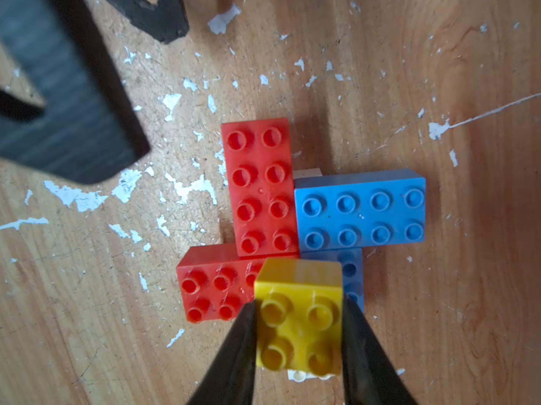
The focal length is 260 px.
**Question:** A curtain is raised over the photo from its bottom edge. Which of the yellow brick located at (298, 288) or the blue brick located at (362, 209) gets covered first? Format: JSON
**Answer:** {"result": "the yellow brick"}

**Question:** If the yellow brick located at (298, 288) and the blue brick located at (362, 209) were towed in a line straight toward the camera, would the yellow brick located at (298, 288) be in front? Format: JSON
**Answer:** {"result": "yes"}

